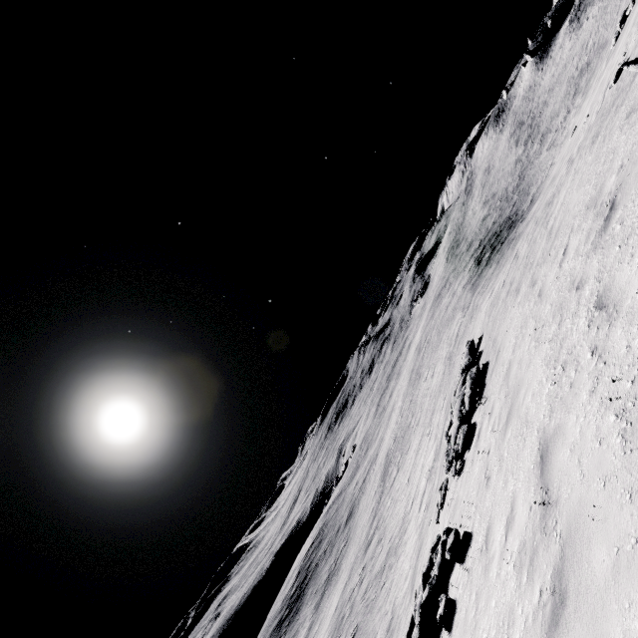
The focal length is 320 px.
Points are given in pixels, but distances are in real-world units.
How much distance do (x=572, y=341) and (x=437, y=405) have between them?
2397cm

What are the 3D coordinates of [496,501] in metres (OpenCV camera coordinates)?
(3.11, 3.20, 5.58)

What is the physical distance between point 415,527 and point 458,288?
104 feet

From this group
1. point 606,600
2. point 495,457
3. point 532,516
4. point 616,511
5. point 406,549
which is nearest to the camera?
point 606,600

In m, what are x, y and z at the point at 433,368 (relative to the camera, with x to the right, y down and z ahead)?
(12.37, 5.35, 34.56)

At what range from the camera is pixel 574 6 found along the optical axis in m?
68.8

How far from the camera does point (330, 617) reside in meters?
30.7

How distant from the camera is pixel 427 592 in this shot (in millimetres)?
7258

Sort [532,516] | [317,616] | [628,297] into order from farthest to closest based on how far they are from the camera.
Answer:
[317,616] > [532,516] > [628,297]

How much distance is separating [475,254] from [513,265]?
38461 millimetres

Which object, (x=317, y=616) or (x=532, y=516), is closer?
(x=532, y=516)

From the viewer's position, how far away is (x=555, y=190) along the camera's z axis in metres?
14.8

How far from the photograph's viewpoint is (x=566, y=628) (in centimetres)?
259

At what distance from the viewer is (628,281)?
3.84 meters

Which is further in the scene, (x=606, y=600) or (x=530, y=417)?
(x=530, y=417)

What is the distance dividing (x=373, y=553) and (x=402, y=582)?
9090mm

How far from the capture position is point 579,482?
313cm

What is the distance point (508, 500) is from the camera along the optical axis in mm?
5016

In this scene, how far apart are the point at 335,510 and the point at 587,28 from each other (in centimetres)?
9524

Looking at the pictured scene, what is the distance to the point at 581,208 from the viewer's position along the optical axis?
25.2 feet

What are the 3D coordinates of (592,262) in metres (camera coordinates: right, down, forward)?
(4.60, -0.95, 5.36)

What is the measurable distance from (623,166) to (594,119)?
1138 cm

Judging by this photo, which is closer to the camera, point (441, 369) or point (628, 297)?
point (628, 297)
